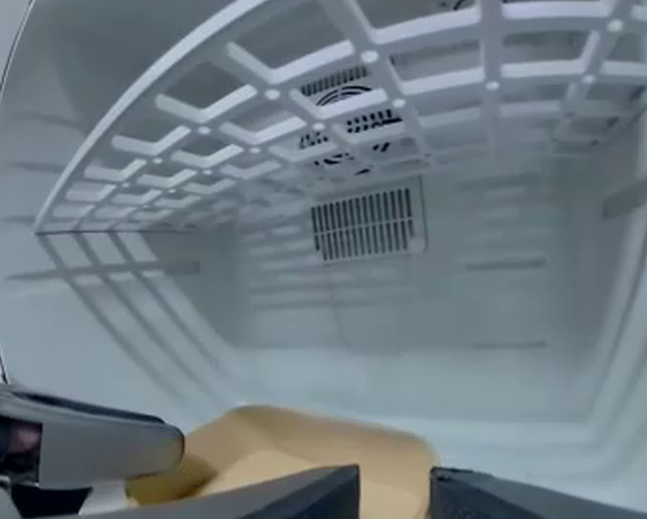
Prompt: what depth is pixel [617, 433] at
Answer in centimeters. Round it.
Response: 9 centimeters.

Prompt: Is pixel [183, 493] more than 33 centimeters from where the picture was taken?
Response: No.

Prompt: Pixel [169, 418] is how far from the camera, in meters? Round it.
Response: It's roughly 0.25 meters from the lens.

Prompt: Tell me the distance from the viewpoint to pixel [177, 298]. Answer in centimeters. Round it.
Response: I'd say 28 centimeters.

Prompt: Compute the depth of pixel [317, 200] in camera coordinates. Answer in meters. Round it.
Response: Roughly 0.26 meters from the viewpoint.

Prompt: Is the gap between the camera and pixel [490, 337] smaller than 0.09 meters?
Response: No.

